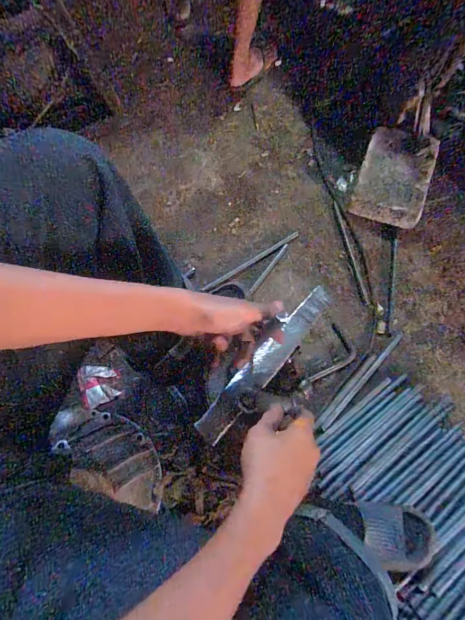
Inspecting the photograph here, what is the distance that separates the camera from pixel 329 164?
3.539 ft

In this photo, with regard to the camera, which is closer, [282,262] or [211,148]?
[282,262]

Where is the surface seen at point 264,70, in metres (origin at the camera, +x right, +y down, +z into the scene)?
(0.114, -0.851, 1.173)

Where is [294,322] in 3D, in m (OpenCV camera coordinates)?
(0.100, 0.020, 0.531)

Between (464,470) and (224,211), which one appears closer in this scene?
(464,470)

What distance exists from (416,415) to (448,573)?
0.994 feet

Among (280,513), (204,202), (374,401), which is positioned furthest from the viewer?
(204,202)

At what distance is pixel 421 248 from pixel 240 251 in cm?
53.4

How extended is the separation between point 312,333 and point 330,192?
1.551 feet

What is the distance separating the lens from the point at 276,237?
99.1 cm

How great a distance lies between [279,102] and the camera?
45.65 inches

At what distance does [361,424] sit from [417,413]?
14.2cm

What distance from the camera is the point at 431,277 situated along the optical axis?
94.7cm

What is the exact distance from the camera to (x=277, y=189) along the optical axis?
1072mm

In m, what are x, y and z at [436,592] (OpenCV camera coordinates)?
(0.386, 0.536, 0.627)

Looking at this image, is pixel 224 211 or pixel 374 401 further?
pixel 224 211

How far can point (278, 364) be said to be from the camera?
0.505 m

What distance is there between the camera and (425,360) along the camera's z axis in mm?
862

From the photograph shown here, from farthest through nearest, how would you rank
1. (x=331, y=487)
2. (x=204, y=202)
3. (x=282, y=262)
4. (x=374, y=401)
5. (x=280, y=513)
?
(x=204, y=202) → (x=282, y=262) → (x=374, y=401) → (x=331, y=487) → (x=280, y=513)

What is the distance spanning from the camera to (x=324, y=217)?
3.314 ft

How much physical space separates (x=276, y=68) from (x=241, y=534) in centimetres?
136.4

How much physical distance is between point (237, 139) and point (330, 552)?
1.139 m

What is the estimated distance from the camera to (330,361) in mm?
866
